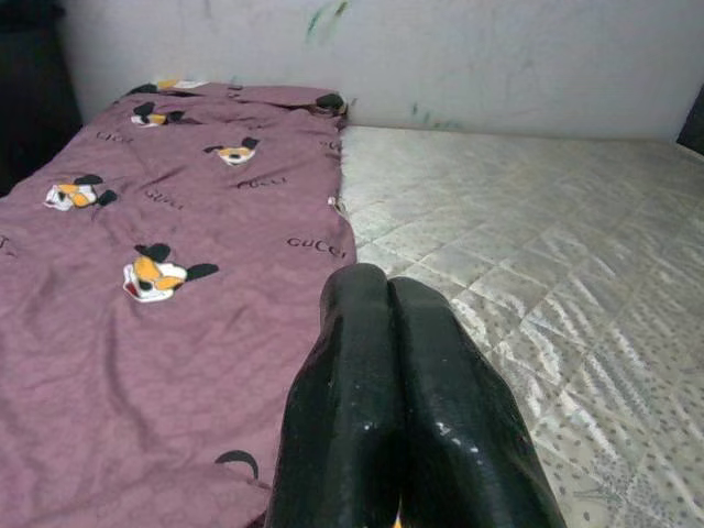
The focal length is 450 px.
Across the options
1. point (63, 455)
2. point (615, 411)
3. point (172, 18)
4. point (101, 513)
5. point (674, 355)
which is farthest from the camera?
point (172, 18)

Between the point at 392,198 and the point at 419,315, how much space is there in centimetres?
88.9

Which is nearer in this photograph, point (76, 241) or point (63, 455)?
point (63, 455)

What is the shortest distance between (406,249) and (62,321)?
1.720 ft

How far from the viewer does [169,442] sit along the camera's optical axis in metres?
0.43

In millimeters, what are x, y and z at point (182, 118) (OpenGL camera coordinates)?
(-447, 373, -1134)

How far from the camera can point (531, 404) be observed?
20.72 inches

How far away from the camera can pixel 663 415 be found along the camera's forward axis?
20.72 inches

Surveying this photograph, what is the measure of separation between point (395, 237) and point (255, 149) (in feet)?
1.41

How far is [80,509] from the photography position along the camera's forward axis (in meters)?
0.32

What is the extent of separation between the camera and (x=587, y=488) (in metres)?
0.44

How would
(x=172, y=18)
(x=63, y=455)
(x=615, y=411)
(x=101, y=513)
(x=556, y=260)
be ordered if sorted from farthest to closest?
(x=172, y=18), (x=556, y=260), (x=615, y=411), (x=63, y=455), (x=101, y=513)

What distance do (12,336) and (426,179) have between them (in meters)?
0.83

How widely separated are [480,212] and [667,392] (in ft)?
1.57

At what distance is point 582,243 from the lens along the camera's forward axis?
0.85 meters

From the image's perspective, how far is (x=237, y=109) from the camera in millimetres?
1182

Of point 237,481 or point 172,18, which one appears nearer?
point 237,481

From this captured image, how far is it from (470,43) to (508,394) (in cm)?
140.6

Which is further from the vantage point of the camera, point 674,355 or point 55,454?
point 674,355

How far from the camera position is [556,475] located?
452 millimetres

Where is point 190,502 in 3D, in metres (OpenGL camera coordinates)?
(-0.119, -0.172, -0.317)

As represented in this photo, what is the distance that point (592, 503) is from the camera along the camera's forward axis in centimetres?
43.1

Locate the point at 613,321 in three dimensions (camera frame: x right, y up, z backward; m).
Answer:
(0.387, -0.088, -0.664)
